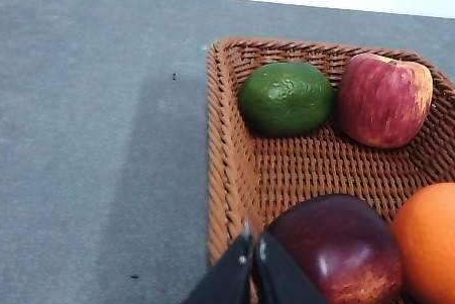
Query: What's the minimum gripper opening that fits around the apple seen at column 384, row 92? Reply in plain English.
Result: It's about 0.067 m across.
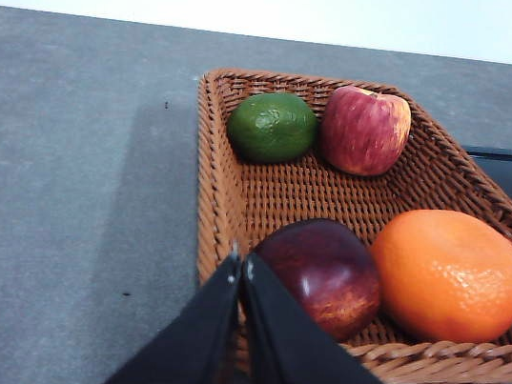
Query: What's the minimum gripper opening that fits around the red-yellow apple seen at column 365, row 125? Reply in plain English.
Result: It's about 0.068 m across.
